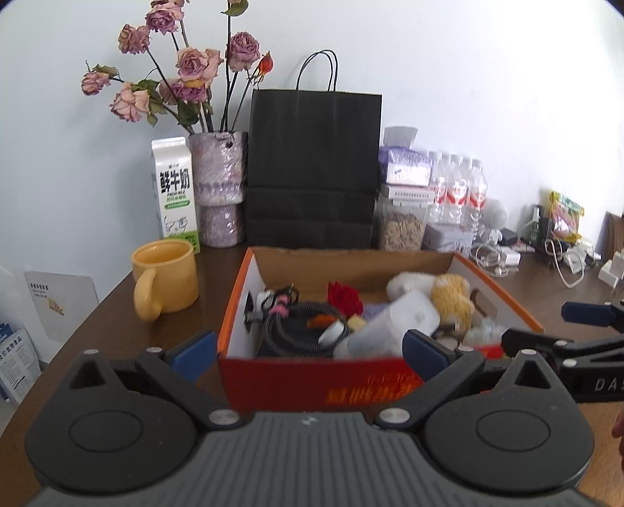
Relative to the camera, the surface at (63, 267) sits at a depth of 717 mm.
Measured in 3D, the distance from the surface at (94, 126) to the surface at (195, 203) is 436 mm.
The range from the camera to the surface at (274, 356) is 267 mm.
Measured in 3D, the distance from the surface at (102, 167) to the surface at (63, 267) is 400 mm.
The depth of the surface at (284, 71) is 547 mm.
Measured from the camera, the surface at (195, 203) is 529 mm away.
